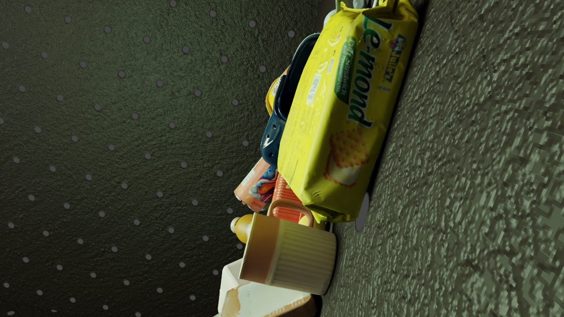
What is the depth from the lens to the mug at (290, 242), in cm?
51.3
